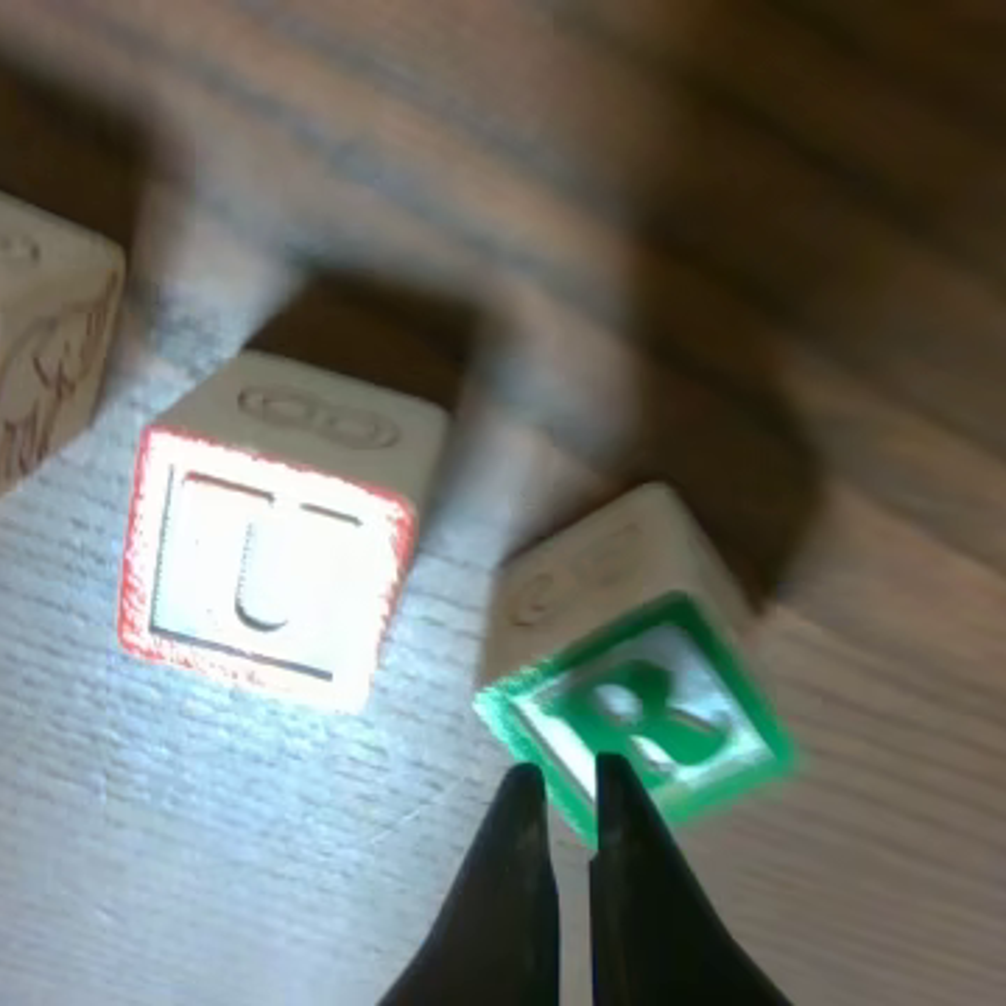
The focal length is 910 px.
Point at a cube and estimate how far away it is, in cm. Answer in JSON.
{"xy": [618, 680], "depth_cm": 10.8}
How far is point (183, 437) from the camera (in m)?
0.094
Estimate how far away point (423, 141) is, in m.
0.110
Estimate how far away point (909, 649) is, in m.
0.138
